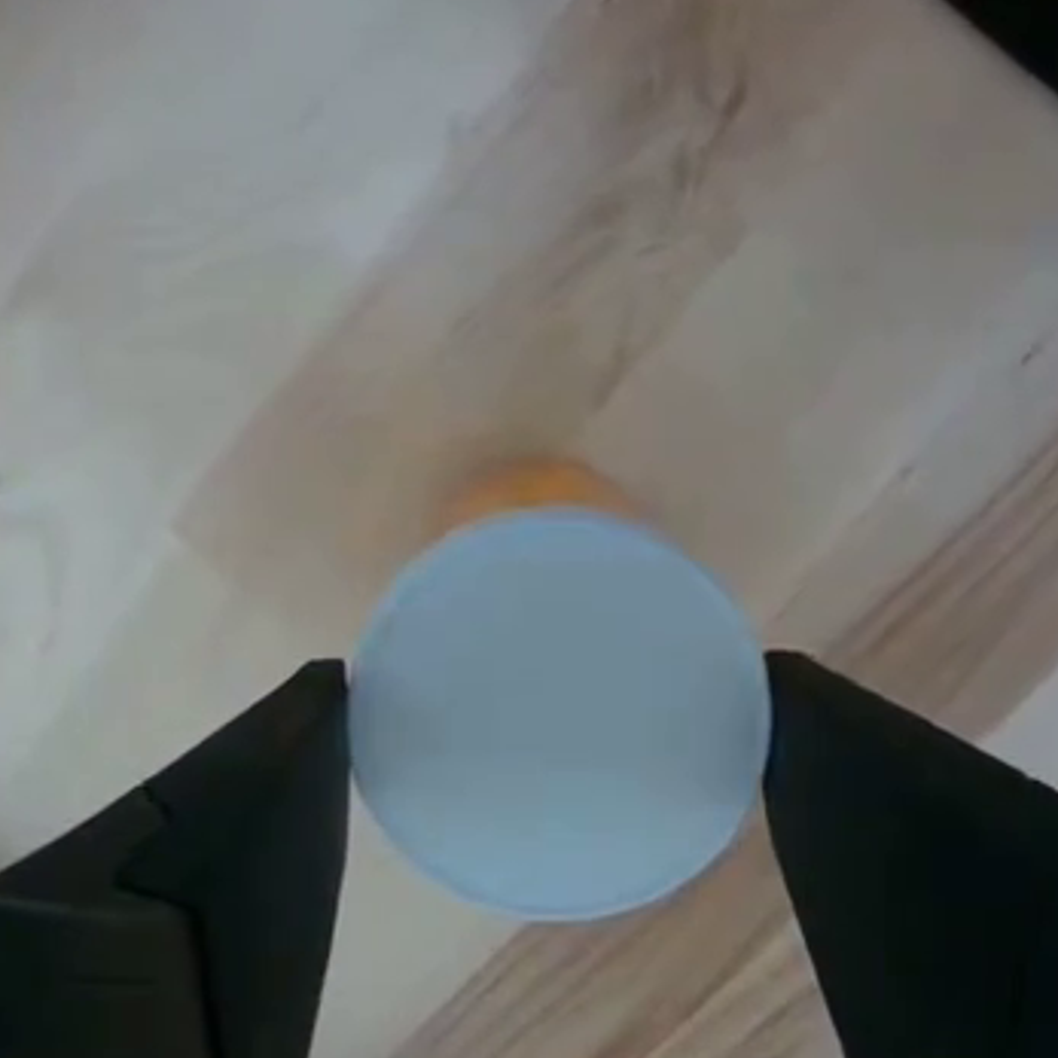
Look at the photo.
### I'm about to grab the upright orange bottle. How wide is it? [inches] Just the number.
1.8

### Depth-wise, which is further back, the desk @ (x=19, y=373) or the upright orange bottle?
desk

